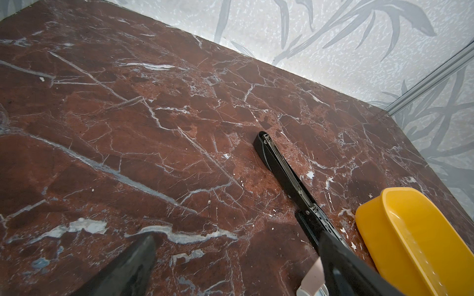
### How distant is the black stapler located at (282, 166) from the gripper fingertips (millimetres)?
198

### For alignment with the yellow bin located at (410, 231), what lateral step should the arm take (millimetres)?
354 right

